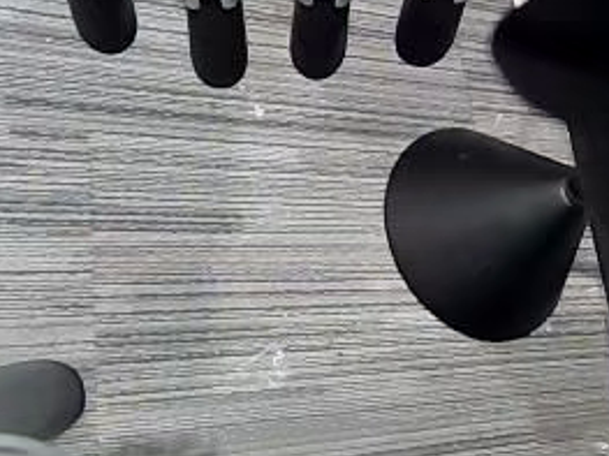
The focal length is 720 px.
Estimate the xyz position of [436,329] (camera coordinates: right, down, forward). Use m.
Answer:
(0.125, 0.097, 0.706)

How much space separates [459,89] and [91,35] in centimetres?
65.1

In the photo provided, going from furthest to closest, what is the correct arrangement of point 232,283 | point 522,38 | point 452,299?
point 452,299
point 232,283
point 522,38

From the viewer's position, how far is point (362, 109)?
0.717 m

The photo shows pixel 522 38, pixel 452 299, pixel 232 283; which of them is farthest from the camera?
pixel 452 299

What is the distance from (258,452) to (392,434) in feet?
0.422

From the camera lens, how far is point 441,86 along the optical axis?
76.8 cm

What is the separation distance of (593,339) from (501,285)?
13.1cm

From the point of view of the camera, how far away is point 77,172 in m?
0.586

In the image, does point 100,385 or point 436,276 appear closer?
point 100,385

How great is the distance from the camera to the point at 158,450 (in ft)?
1.901

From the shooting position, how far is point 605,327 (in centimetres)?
80.4

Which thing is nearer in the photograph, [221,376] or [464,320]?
[221,376]

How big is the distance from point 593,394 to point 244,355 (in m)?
0.387

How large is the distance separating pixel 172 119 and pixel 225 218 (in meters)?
0.100

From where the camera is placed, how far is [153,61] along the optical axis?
0.630m

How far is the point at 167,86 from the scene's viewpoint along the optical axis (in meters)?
0.631

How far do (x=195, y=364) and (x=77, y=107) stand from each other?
0.777 ft

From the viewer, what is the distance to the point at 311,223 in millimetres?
669

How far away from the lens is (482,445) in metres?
0.704

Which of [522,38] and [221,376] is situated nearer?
[522,38]

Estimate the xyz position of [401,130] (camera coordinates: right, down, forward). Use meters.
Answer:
(0.098, -0.099, 0.733)

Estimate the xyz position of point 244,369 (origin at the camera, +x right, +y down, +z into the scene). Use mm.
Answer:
(-52, 119, 619)
